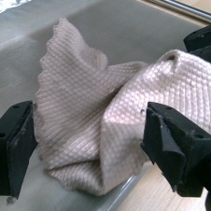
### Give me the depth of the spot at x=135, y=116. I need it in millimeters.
Approximately 125 mm.

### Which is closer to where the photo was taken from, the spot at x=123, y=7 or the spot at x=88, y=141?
The spot at x=88, y=141.

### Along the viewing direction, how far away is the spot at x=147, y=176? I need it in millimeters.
Approximately 135 mm.

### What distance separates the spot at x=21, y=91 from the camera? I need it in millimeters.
Approximately 159 mm.

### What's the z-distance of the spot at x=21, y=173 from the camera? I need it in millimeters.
Approximately 76 mm.

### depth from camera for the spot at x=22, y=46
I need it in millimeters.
Approximately 196 mm.

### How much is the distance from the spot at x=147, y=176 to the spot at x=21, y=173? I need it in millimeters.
Approximately 86 mm.

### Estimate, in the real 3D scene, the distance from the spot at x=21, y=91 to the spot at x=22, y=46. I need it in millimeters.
Approximately 63 mm.

